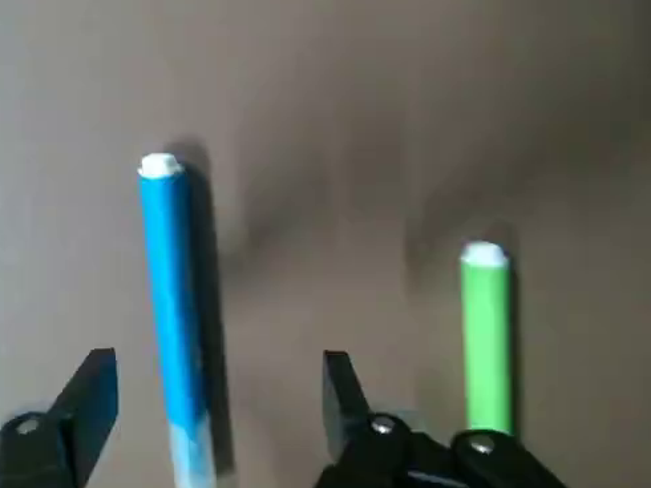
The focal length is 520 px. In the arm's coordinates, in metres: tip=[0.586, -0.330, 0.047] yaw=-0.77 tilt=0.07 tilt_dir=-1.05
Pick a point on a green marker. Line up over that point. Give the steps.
Green marker: pixel (486, 345)
Spot straight below the gripper: (221, 319)
Gap right in the picture ≈ 0.100 m
Gap up in the picture ≈ -0.011 m
Picture right, in the arm's axes = (cos(yaw), sin(yaw)) = (cos(-0.77), sin(-0.77)) = (0.718, -0.696)
Picture up, in the arm's axes = (-sin(yaw), cos(yaw)) = (0.696, 0.718)
Move = gap right × picture right + gap up × picture up = 0.100 × (0.718, -0.696) + (-0.011) × (0.696, 0.718) = (0.064, -0.077) m
New position = tip + move = (0.586, -0.330) + (0.064, -0.077) = (0.650, -0.407) m
Distance to move = √(0.064² + (-0.077)²) = 0.100 m
Lined up before moving (within 0.02 m)? 0.100 ≥ 0.02, so no
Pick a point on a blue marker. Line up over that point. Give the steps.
Blue marker: pixel (172, 290)
Spot straight below the gripper: (221, 319)
Gap right in the picture ≈ -0.017 m
Gap up in the picture ≈ 0.014 m
Picture right, in the arm's axes = (cos(yaw), sin(yaw)) = (cos(-0.77), sin(-0.77)) = (0.718, -0.696)
Picture up, in the arm's axes = (-sin(yaw), cos(yaw)) = (0.696, 0.718)
Move = gap right × picture right + gap up × picture up = -0.017 × (0.718, -0.696) + 0.014 × (0.696, 0.718) = (-0.002, 0.022) m
New position = tip + move = (0.586, -0.330) + (-0.002, 0.022) = (0.584, -0.308) m
Distance to move = √((-0.002)² + 0.022²) = 0.022 m
Lined up before moving (within 0.02 m)? 0.022 ≥ 0.02, so no
